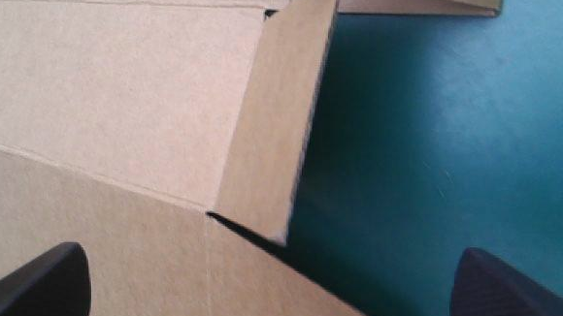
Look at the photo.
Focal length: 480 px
**Does the end effector need a leftward or rightward shift to align with the box located at x=135, y=103?**
Left

**Question for the scene: gripper goes 4.4 in ahead in its facing direction — is the box located at x=135, y=103 still beyond it? Yes or no?**
Yes

